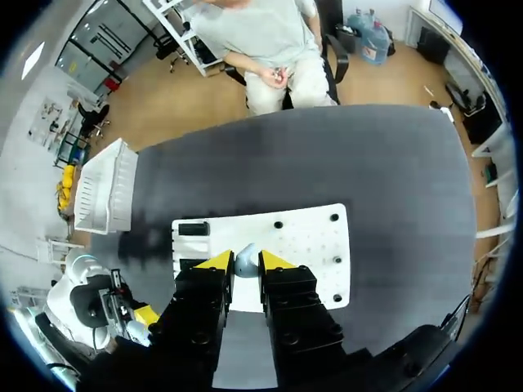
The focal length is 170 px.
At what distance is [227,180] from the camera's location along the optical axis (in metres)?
0.297

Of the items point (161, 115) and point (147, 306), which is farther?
point (161, 115)

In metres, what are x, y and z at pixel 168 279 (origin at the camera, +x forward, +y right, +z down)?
(0.286, -0.169, 0.180)

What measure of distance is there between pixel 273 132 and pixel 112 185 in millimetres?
372

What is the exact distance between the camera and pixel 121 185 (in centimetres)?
34.0

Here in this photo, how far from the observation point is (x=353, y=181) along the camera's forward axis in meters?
0.232

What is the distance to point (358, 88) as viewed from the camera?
1.057m

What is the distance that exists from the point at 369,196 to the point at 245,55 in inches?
28.11

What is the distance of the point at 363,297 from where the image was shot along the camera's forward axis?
0.603 ft

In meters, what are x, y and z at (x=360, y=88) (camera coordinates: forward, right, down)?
(1.052, 0.912, -0.857)

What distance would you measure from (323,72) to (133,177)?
77.2 centimetres

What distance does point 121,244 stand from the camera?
350mm

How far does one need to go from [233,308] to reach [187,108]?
1.739 metres

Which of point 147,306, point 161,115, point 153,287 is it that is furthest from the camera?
point 161,115

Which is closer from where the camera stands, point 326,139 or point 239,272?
point 239,272

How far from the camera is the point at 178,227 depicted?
0.877 feet

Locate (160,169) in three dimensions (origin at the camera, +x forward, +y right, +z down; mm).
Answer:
(358, -211, -47)

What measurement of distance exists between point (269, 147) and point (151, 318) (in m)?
0.310

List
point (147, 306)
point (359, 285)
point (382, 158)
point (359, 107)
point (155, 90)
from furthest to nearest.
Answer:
point (155, 90) > point (359, 107) > point (382, 158) > point (359, 285) > point (147, 306)

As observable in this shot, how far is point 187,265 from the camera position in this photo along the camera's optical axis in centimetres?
24.6

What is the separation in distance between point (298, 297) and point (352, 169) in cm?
23.0

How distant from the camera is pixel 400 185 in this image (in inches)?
8.05

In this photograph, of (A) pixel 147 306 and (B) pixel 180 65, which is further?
(B) pixel 180 65
